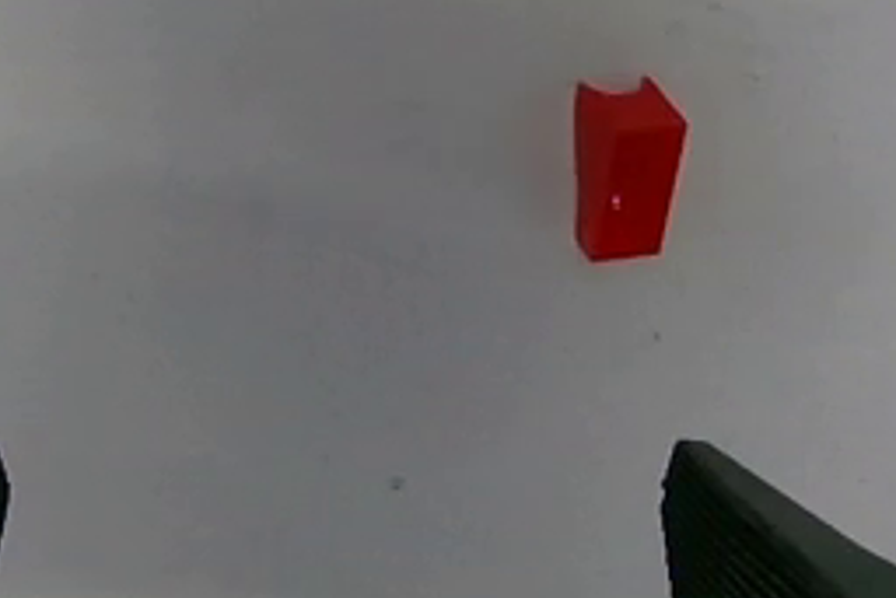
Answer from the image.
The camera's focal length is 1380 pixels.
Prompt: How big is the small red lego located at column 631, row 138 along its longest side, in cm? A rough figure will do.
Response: 3cm

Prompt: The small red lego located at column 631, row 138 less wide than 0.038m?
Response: yes

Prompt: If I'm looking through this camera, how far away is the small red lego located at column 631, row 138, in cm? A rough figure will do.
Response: 26cm

